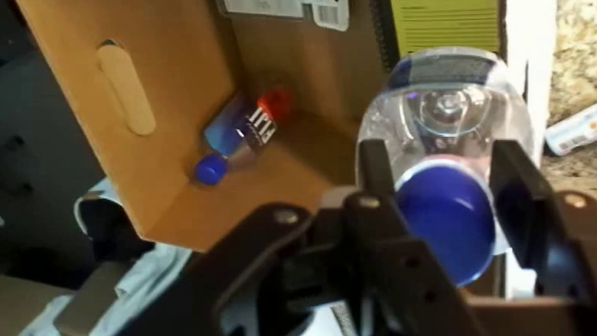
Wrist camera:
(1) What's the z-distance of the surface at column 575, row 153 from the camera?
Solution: roughly 59.5 cm
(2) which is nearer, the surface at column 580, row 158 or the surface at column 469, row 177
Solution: the surface at column 469, row 177
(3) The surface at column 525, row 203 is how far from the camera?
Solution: roughly 13.7 cm
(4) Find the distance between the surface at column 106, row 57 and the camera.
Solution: roughly 54.1 cm
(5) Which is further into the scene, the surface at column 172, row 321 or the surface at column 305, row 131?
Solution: the surface at column 305, row 131
